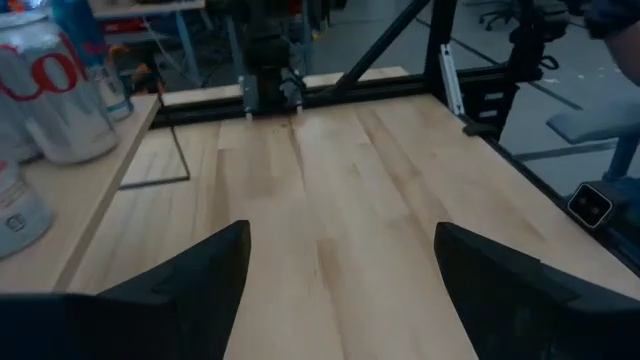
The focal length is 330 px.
1. Distance between end-effector fingertips and the Diet Coke can near (45, 83)? Roughly is fine. Don't use digits.
Two hundred ninety-six millimetres
2. What up/down adjustment of the end effector, in its own frame, centers it on the blue can near (94, 50)? Roughly is fine. Don't use digits.
Up seventy-two millimetres
3. Is the blue can near (94, 50) on the left or right of the gripper as seen in the photo?
Left
4. Distance the end effector must still advance to draw level with the blue can near (94, 50)? Roughly is fine. Don't use digits.
Two hundred sixty-five millimetres
